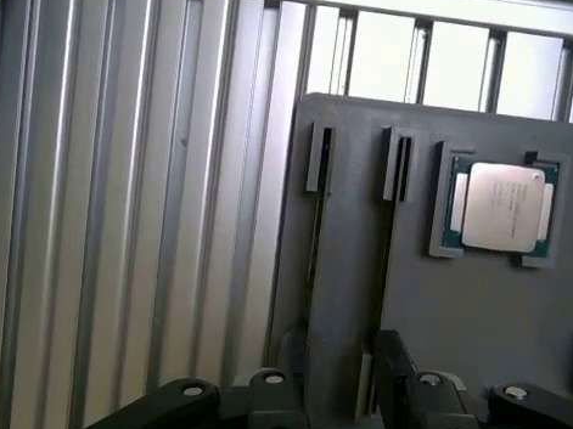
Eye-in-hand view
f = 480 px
1. How far is it from the thin ram stick seen at <385, 275> over to the grey plastic parts holder seen at <498, 316>, in m?
0.065m.
2. Say the depth of the spot at <209, 298>. In m, please.
0.258m.
3. Need depth of the thin ram stick seen at <385, 275> from the camera. In m, please.
0.242m.
4. Give me the range from the camera to the spot at <208, 23>. In m, please.
0.246m.
5. How far is the grey plastic parts holder seen at <498, 316> from where the picture was taken, in m?
0.247m.
